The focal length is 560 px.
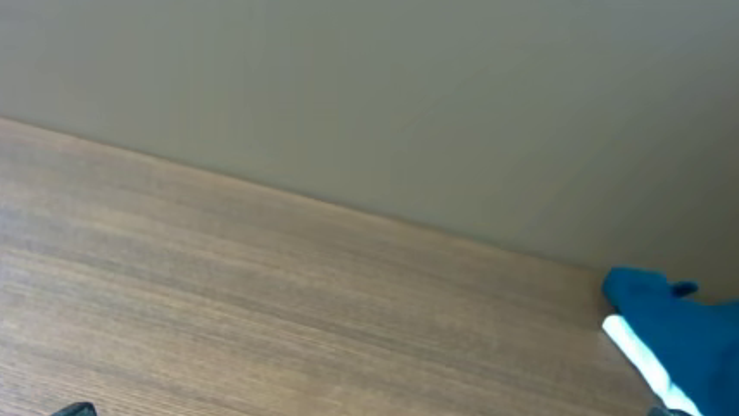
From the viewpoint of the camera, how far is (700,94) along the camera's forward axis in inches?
21.29

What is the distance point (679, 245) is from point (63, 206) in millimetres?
627

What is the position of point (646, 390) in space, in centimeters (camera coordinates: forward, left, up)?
(44.6, -22.8, -15.0)

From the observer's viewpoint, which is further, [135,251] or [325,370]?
[135,251]

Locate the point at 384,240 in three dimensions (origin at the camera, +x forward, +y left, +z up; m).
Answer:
(0.581, -0.016, -0.034)

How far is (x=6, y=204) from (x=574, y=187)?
54.2 cm

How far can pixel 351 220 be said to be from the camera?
0.61 meters

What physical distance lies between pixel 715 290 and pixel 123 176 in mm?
664

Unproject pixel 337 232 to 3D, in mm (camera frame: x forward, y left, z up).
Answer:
(578, 32, -25)

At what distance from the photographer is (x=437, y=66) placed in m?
0.56

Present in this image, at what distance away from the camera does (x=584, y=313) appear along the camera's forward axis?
539 mm

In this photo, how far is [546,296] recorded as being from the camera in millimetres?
555

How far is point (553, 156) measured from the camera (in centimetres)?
58.6

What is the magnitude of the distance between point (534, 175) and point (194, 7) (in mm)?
389

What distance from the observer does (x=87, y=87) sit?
0.62 meters

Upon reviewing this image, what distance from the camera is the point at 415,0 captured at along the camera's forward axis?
1.767 feet

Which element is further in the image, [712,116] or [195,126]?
[195,126]

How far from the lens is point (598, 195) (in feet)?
1.96

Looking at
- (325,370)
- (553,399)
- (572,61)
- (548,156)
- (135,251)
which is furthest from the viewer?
(548,156)

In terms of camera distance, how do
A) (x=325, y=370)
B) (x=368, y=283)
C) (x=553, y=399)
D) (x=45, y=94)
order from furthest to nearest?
(x=45, y=94) > (x=368, y=283) > (x=553, y=399) > (x=325, y=370)

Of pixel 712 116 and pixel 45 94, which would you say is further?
pixel 45 94

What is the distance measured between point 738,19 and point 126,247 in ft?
1.90

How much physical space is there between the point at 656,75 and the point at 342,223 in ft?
1.13
